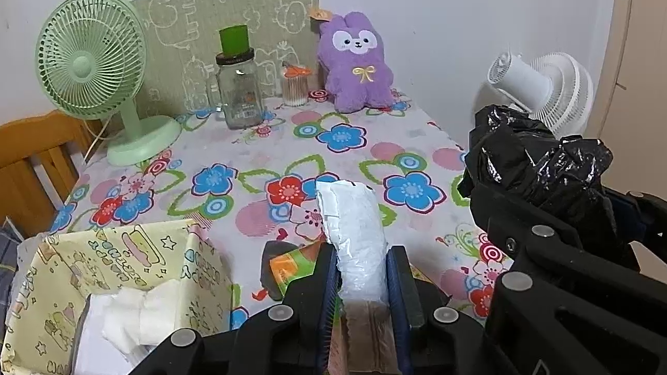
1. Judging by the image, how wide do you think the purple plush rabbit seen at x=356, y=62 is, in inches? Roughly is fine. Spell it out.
five inches
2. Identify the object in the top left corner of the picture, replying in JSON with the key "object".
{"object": "green fan"}
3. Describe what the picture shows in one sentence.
A black gripper holds a whitish, wrapped-looking item over a table with a floral cloth, on which stand a green fan, a glass jar with a green top and a purple plush toy, with a patterned yellow box at the left and a white fan at the right.
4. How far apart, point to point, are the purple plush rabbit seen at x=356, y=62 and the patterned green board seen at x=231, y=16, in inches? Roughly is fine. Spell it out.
eleven inches
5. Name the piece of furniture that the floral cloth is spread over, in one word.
Table
